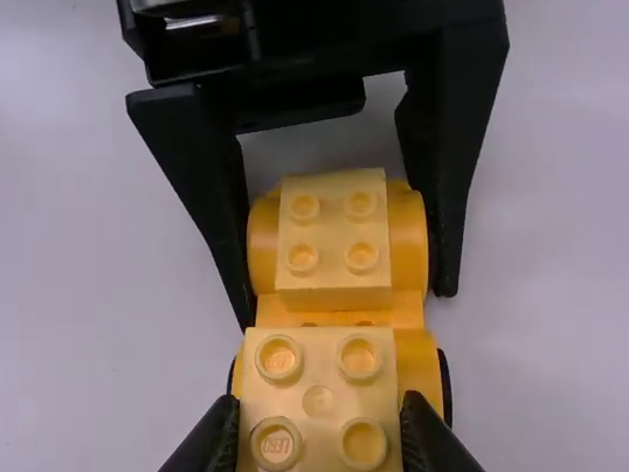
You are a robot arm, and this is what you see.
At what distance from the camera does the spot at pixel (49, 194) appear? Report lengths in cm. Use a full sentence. Measured from the camera, the spot at pixel (49, 194) is 19.5 cm away.
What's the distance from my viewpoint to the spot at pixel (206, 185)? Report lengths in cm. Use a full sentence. The distance between the lens and the spot at pixel (206, 185) is 12.4 cm.
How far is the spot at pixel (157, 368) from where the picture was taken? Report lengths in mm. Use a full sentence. The camera sees the spot at pixel (157, 368) at a depth of 156 mm.
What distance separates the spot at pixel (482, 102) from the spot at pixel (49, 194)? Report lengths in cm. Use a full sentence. From the spot at pixel (482, 102) to the spot at pixel (49, 194) it is 17.4 cm.
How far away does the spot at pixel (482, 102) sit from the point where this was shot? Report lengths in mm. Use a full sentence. From where the picture was taken, the spot at pixel (482, 102) is about 120 mm away.
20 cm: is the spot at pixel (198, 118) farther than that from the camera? No.
